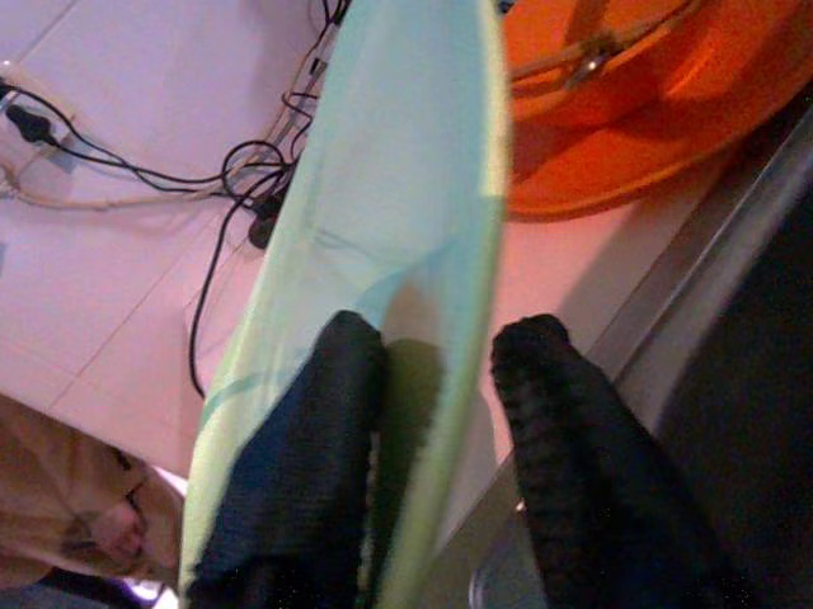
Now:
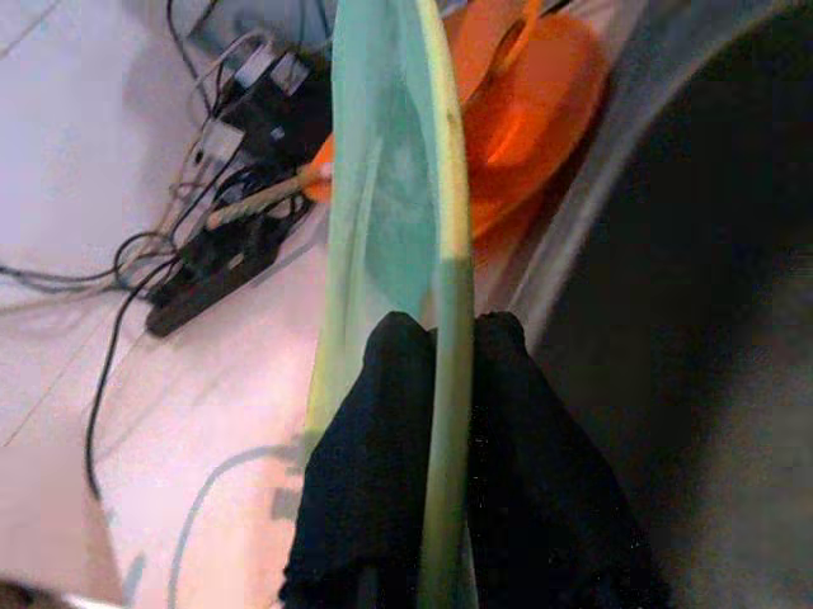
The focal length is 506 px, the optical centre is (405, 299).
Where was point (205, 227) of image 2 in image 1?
hidden
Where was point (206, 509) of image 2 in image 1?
hidden
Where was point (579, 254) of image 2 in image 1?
[792, 214]
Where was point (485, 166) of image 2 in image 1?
[663, 100]
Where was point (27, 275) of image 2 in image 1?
[142, 172]
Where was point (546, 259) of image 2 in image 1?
[746, 216]
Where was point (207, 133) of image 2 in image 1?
[326, 40]
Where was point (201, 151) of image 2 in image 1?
[317, 59]
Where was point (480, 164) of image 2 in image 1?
[654, 98]
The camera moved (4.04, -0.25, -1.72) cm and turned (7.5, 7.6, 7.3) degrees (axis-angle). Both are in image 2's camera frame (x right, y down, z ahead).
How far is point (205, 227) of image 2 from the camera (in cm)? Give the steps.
Same point in image 1: hidden, so can't triangulate
Estimated depth ~ 52.0 cm
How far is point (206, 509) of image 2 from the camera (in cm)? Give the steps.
Same point in image 1: hidden, so can't triangulate
Estimated depth ~ 33.5 cm
